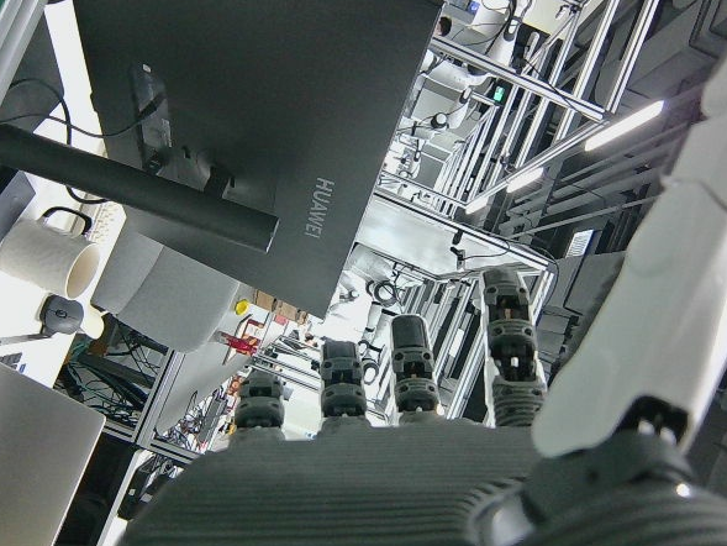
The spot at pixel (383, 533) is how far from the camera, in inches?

3.6 inches

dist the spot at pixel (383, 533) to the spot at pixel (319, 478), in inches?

0.7 inches

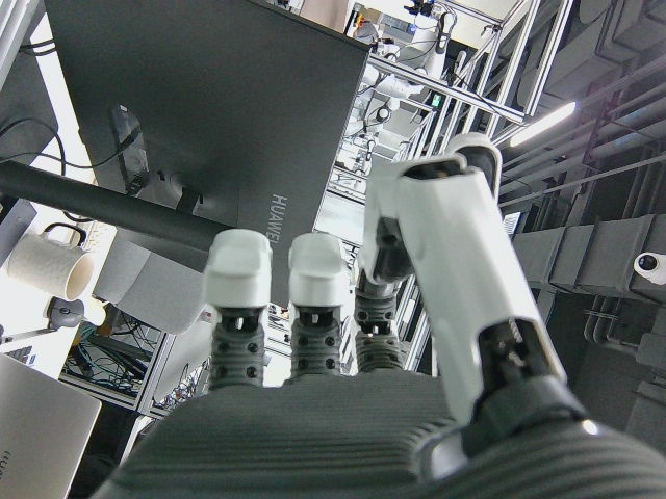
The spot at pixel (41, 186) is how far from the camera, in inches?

21.8 inches

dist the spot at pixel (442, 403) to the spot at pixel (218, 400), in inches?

1.9 inches

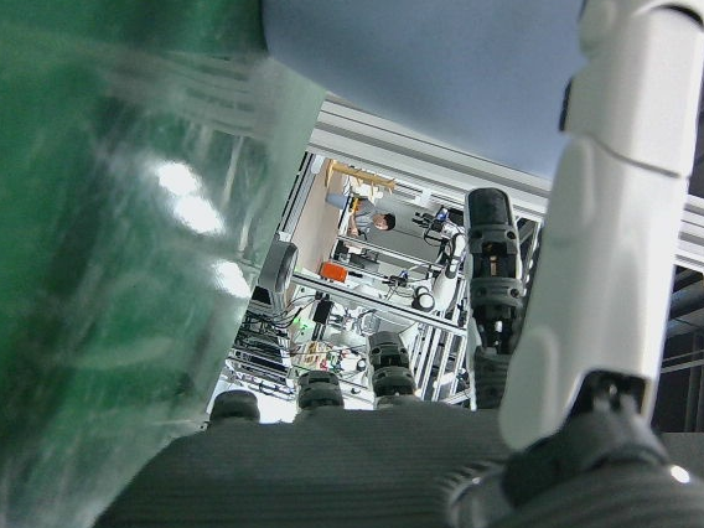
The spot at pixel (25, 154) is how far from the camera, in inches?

2.8 inches

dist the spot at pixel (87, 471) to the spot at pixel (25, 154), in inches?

3.8 inches

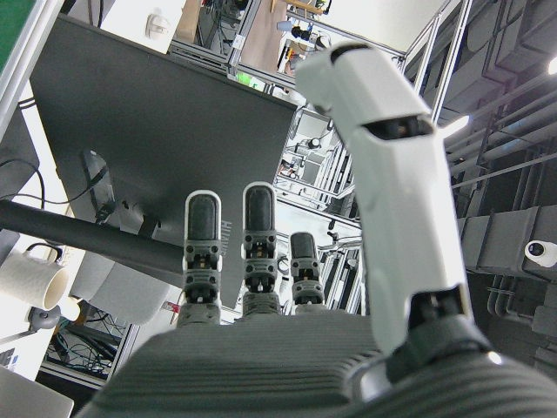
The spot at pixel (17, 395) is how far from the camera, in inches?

25.9 inches

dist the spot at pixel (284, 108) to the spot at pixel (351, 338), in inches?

13.1 inches

